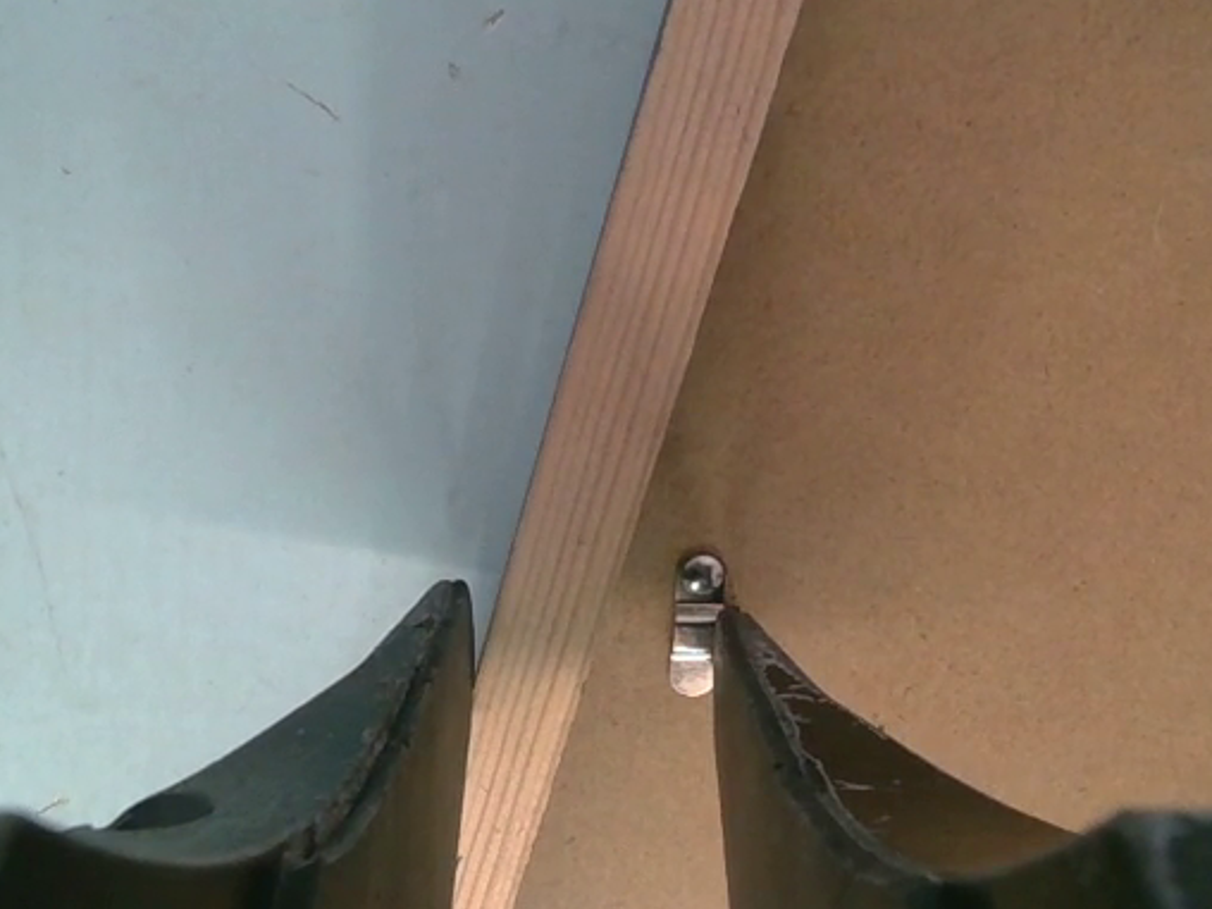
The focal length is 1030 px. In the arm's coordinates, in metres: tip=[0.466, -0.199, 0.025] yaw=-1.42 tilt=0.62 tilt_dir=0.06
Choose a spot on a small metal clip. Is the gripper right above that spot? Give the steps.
Small metal clip: pixel (697, 578)
Where the gripper would land: (603, 625)
Gap right in the image ≈ 0.015 m
Gap up in the image ≈ 0.006 m
Image right, in the arm's axes = (cos(yaw), sin(yaw)) = (cos(-1.42), sin(-1.42)) = (0.150, -0.989)
Image up, in the arm's axes = (-sin(yaw), cos(yaw)) = (0.989, 0.150)
Move = gap right × image right + gap up × image up = 0.015 × (0.150, -0.989) + 0.006 × (0.989, 0.150) = (0.008, -0.014) m
New position = tip + move = (0.466, -0.199) + (0.008, -0.014) = (0.474, -0.213) m
Distance to move = √(0.008² + (-0.014)²) = 0.016 m
Lined up (within 0.02 m)? 0.016 < 0.02, so yes
